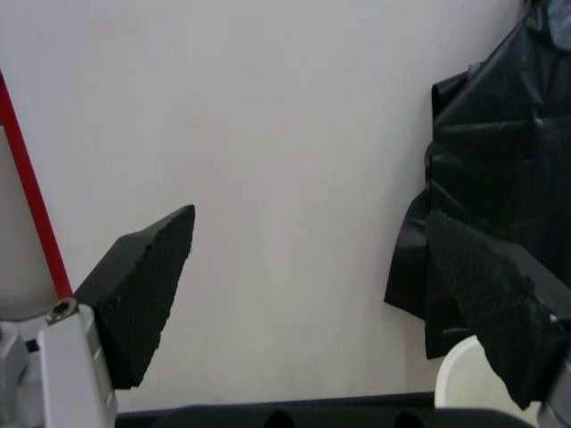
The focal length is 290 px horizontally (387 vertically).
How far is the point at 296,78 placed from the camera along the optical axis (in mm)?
396

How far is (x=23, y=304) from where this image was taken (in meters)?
0.695

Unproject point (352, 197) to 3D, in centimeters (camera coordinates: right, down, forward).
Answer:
(10.2, -2.0, 43.5)

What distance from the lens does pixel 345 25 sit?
0.377 m

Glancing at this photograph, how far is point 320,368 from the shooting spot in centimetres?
51.4

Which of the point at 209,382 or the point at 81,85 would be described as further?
the point at 209,382

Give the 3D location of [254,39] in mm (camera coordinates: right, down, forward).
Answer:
(-40, -176, 385)

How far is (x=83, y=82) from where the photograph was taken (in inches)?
16.04

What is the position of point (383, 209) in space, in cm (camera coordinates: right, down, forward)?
(14.9, -0.7, 43.8)

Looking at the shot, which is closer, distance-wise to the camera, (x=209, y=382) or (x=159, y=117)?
(x=159, y=117)

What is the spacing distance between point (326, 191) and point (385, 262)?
5.19 inches

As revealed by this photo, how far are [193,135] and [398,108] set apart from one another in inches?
11.55

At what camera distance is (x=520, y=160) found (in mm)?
375

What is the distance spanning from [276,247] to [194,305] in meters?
0.163

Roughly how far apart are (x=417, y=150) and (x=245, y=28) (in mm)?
270

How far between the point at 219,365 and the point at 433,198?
0.410 metres

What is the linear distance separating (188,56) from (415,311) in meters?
0.439

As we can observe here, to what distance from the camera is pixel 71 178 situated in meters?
0.446

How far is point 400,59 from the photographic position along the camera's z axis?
38.5 cm

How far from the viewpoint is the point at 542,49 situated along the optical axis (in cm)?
35.0

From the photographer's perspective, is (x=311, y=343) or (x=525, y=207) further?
(x=311, y=343)
